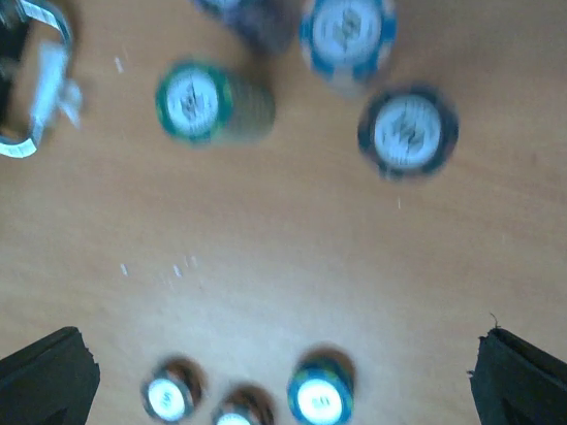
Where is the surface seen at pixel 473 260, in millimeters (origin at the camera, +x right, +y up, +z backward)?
(107, -27, -228)

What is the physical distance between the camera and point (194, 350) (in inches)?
10.99

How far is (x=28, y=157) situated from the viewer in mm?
293

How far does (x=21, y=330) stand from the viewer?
0.314 meters

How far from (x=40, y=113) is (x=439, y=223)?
270mm

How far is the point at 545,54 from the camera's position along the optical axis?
207mm

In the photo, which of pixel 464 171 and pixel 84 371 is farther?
pixel 464 171

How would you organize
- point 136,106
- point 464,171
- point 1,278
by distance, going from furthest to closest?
point 1,278
point 136,106
point 464,171

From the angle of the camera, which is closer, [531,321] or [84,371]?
[84,371]

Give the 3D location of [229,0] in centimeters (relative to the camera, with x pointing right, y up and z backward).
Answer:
(-2.4, 9.3, -17.4)

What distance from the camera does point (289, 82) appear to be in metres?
0.241

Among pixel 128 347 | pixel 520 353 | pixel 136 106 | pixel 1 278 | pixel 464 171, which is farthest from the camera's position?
pixel 1 278

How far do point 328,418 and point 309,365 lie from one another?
3.2 cm

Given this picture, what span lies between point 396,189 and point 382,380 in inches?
4.63

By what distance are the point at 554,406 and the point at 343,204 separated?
0.179 meters

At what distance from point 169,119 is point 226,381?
182mm

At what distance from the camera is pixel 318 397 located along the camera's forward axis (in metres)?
0.243

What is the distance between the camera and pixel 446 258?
232 mm

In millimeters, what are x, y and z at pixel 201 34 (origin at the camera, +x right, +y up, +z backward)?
(-51, 112, -250)

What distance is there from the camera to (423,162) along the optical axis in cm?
16.4

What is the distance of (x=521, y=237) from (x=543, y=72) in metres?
0.087

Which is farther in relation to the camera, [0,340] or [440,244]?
[0,340]

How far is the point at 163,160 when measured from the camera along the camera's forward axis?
26.7cm
